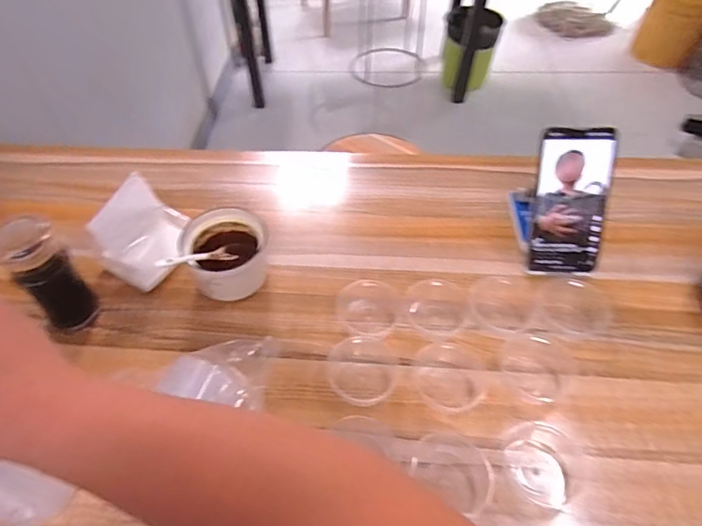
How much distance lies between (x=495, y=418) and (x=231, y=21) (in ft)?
6.968

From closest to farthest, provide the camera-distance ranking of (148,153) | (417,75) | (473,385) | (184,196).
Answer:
(473,385) → (184,196) → (148,153) → (417,75)

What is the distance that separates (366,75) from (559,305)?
1819mm

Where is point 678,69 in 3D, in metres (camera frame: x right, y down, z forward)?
(1.452, -0.861, 2.250)

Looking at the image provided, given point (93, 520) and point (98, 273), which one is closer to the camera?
point (93, 520)

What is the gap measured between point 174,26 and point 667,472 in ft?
5.682

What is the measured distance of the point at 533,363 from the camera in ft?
1.633

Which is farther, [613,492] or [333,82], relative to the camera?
[333,82]

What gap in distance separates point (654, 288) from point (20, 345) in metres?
0.619

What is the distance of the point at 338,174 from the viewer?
0.712 m

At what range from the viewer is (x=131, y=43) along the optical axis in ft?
4.615

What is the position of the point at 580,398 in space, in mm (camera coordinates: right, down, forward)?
(221, 132, 483)

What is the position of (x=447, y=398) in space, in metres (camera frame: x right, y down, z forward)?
(0.094, 0.135, 0.485)

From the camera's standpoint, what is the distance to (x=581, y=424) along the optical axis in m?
0.467

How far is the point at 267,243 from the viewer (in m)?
0.599

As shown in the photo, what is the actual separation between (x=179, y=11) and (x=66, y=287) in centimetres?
142.9

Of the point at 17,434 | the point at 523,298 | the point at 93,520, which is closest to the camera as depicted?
the point at 17,434

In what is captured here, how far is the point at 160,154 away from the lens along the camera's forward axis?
774 mm

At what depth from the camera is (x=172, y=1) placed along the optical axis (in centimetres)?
153.6

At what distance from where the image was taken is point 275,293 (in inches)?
22.08

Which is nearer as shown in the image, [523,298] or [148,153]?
[523,298]

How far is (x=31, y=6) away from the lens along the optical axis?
103.7 cm

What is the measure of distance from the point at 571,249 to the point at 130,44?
1.395 m
